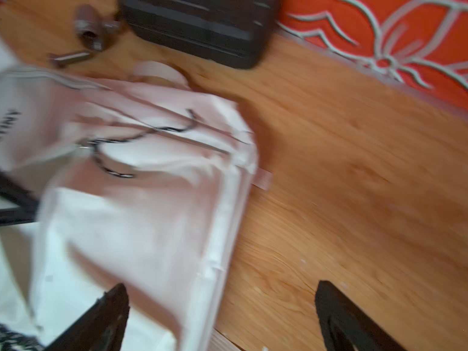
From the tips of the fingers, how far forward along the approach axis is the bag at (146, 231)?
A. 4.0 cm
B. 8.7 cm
B
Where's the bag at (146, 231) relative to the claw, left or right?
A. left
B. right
A
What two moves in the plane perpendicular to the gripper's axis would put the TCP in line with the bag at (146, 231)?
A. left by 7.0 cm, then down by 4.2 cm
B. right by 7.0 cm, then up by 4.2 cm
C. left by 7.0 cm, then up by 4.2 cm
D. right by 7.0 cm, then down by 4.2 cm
A
